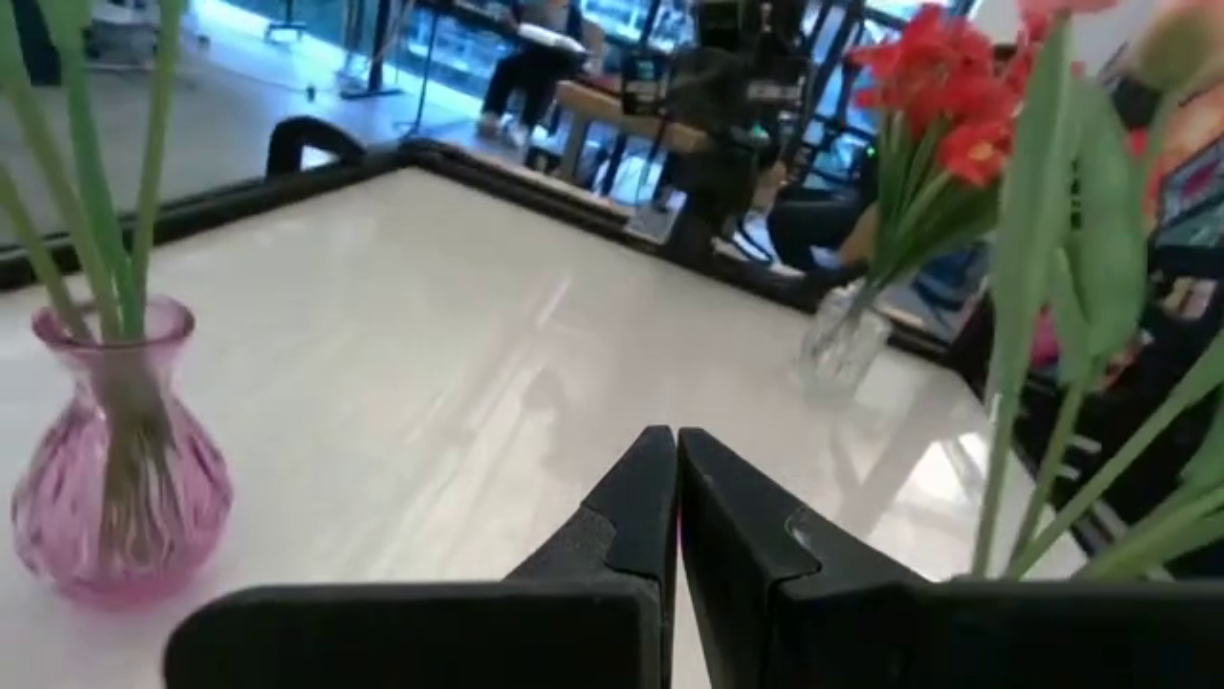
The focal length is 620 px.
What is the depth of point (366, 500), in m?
0.295
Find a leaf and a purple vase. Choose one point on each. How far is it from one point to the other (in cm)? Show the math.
Leaf: at (1112, 257), depth ~ 20.3 cm
Purple vase: at (125, 494), depth ~ 19.7 cm
Offset across the image ~ 33.1 cm
Depth offset = 20.3 - 19.7 = 0.6 cm
Straight-line distance = sqrt(offset across the image**2 + depth offset**2) = sqrt(33.1**2 + 0.6**2) = 33.1 cm
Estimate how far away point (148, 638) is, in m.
0.212
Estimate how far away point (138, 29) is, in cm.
324.3
